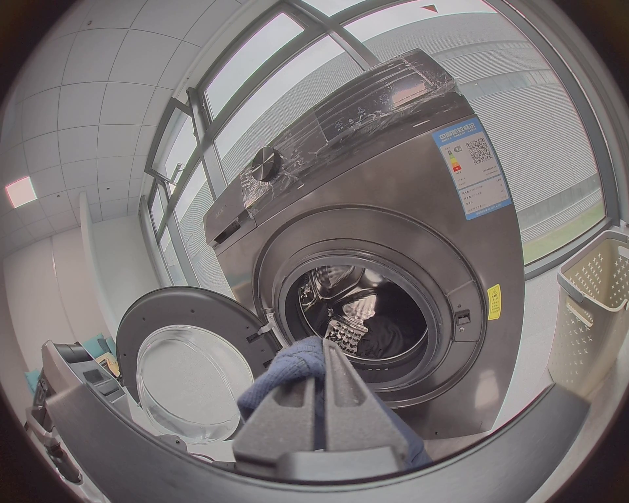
> How far into the scene is the surface at column 410, row 326, counting from the camera?
[A] 38 cm
[B] 22 cm
[C] 7 cm
[D] 13 cm
[A] 38 cm
> Guess how far the surface at column 406, row 336 is from the lens.
[A] 73 cm
[B] 293 cm
[C] 36 cm
[D] 146 cm
[C] 36 cm
> What's the depth to the surface at column 244, row 198?
[A] 30 cm
[B] 16 cm
[A] 30 cm
> Is the surface at column 325, row 214 more than 30 cm from where the picture was taken?
[A] No
[B] Yes
[A] No
> What is the distance between the camera and the surface at column 288, row 197?
[A] 42 cm
[B] 16 cm
[C] 26 cm
[C] 26 cm
> What's the 3D distance the surface at column 325, row 214 to the surface at column 288, row 197?
[A] 4 cm
[B] 7 cm
[B] 7 cm
